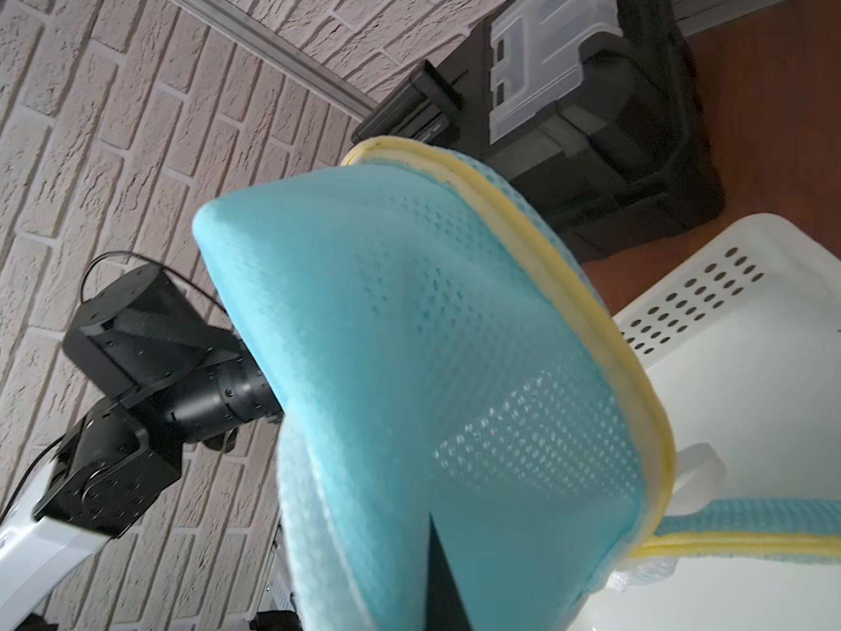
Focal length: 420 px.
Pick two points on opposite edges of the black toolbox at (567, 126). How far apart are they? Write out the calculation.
Actual size ≈ 24.5 cm
Opposite edges: (479, 22), (661, 237)
Apparent size = √((661 - 479)² + (237 - 22)²) = 282 px
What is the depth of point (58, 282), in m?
0.615
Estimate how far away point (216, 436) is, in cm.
31.3
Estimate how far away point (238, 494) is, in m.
0.756
